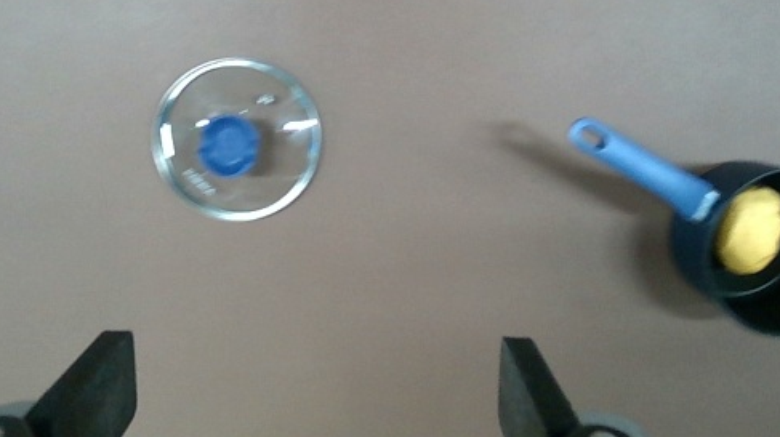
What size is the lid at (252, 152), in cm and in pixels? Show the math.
Actual size ≈ 17.3 cm
Endpoints: (179, 79), (296, 196)
Size in the image = √((296 - 179)² + (196 - 79)²) = 165 px
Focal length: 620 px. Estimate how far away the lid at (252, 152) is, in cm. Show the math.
Depth = focal length × actual size / size in the image = 620 × 17.3 / 165 = 65.0 cm
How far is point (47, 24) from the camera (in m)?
0.643
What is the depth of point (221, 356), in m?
0.685
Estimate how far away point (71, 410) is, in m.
0.117
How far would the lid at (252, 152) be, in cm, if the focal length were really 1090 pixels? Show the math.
Depth = focal length × actual size / size in the image = 1090 × 17.3 / 165 = 114.3 cm
